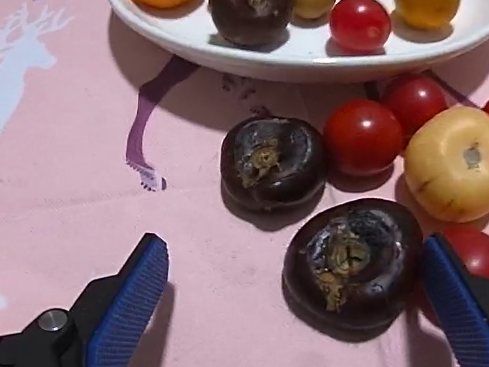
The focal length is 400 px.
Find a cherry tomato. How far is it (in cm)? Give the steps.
Pixel: (362, 132)
Opposite edges: (327, 148), (401, 126)
Apparent size = sqrt((401 - 327)**2 + (148 - 126)**2) = 77 px
True size ~ 3.0 cm
Distance from the camera = focal length * true size / apparent size = 400 * 3.0 / 77 = 15.6 cm
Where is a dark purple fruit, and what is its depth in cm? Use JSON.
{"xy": [250, 0], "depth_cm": 18.4}
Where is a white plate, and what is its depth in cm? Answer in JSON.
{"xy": [307, 61], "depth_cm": 15.1}
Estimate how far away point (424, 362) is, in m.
0.113
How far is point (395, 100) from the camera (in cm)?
16.1
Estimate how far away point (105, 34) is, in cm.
22.8
